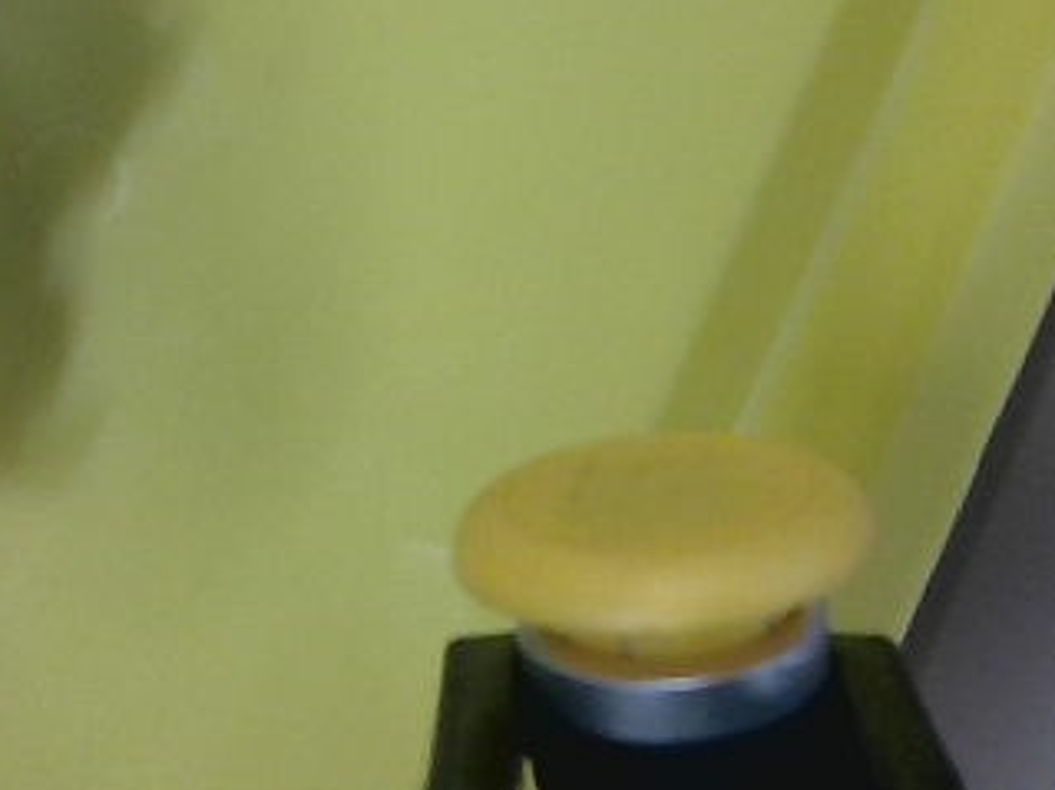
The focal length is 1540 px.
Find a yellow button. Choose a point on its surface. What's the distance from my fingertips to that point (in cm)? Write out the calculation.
Where the fingertips would meet: at (668, 732), depth: about 16.0 cm
Yellow button: at (656, 550), depth: about 14.8 cm
Ahead = object depth - fingertip depth = 14.8 - 16.0 = -1.2 cm
Right of the fingertips: about -0.2 cm
Down from the fingertips: about -2.2 cm
Distance = sqrt(ahead^2 + right^2 + down^2) = sqrt((-1.2)^2 + (-0.2)^2 + (-2.2)^2) = 2.5 cm
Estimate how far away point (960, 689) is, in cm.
25.1
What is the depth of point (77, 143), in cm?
22.4
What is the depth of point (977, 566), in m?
0.25
